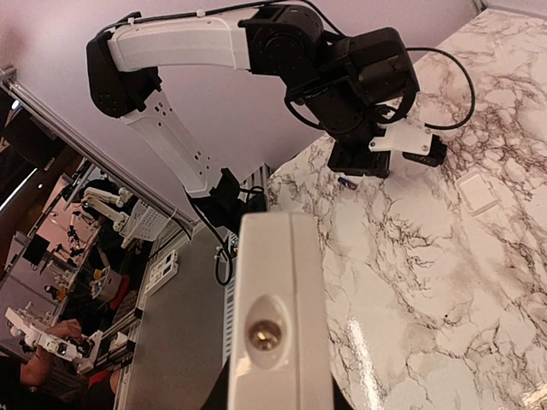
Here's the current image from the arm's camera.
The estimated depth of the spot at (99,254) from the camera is 3.22 m.
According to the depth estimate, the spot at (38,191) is 3.74 m from the camera.
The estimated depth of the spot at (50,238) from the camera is 2.99 m.
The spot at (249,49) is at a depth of 0.26 m.
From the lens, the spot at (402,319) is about 0.28 m away.
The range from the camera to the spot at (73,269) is 2.70 m.
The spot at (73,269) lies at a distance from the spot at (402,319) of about 3.36 m.
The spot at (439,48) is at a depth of 0.50 m.
